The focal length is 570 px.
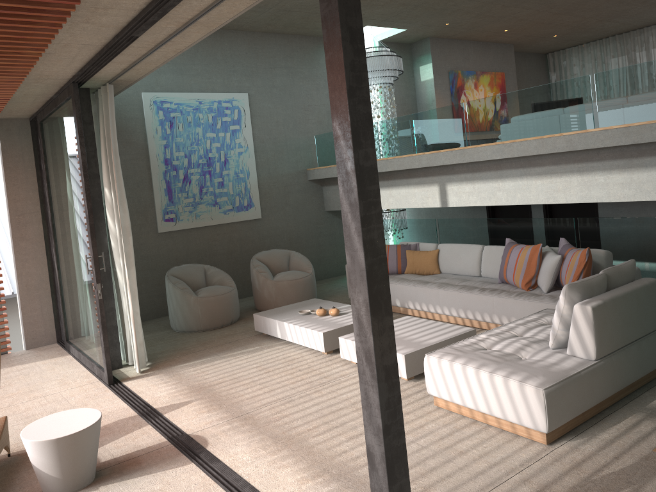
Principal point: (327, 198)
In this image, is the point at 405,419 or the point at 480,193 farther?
the point at 480,193

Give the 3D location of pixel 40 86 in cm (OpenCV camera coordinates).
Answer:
(-283, -110, 557)

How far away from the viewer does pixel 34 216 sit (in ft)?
24.1

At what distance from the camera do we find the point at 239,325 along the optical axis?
23.8ft

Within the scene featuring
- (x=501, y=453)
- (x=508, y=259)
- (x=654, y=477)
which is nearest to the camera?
(x=654, y=477)

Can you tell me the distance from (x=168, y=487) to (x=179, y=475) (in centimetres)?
13

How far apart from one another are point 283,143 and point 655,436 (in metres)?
7.16

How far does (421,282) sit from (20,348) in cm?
745

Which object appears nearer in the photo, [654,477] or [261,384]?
[654,477]

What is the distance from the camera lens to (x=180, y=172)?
8.50m

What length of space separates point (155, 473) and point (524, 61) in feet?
41.6

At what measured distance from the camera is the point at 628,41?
12.5 metres

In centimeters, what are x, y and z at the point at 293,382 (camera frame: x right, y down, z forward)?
(-30, 162, 498)

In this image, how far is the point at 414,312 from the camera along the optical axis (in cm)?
675

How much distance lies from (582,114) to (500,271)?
189 centimetres

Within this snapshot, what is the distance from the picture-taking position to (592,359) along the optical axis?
372 cm

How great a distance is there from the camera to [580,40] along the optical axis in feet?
42.3

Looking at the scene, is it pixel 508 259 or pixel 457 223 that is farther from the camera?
pixel 457 223

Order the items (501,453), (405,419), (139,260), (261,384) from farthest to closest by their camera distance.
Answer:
(139,260)
(261,384)
(405,419)
(501,453)

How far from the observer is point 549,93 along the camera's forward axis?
6229mm

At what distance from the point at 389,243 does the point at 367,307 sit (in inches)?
286

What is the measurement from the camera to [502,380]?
358 cm

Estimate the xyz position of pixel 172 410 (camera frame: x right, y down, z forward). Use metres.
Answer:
(-1.27, 1.73, 4.62)
